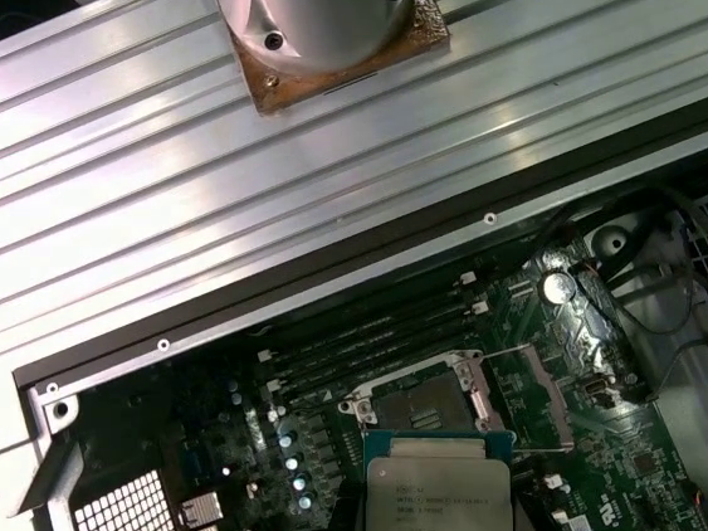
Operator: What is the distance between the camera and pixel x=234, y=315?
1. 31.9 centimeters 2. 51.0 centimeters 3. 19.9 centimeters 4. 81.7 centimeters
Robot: 3.
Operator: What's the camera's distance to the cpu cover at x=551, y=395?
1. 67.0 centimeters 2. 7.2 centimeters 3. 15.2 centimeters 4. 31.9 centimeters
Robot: 4.
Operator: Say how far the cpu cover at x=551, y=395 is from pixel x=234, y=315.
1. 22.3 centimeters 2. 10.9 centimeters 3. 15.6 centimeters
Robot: 1.
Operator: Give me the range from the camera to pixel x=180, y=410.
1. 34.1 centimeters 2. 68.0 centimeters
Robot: 1.
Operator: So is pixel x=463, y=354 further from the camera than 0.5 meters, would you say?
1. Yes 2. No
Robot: 2.
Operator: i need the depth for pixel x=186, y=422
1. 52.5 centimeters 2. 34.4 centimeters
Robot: 2.
